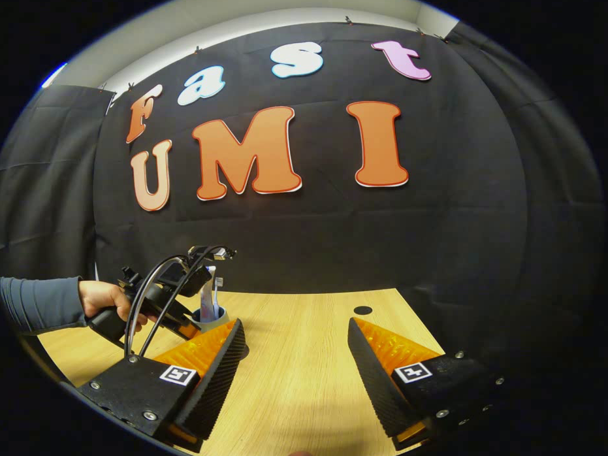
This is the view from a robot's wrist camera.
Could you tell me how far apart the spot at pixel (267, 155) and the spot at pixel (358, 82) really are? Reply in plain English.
The 3D distance between the spot at pixel (267, 155) and the spot at pixel (358, 82) comes to 39 centimeters.
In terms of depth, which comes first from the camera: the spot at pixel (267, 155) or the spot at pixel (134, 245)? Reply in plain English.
When the spot at pixel (267, 155) and the spot at pixel (134, 245) are compared by distance to the camera, the closer is the spot at pixel (267, 155).
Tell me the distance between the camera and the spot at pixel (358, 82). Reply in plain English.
In camera coordinates, the spot at pixel (358, 82) has a depth of 47 centimeters.
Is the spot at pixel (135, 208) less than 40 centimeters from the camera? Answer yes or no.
No
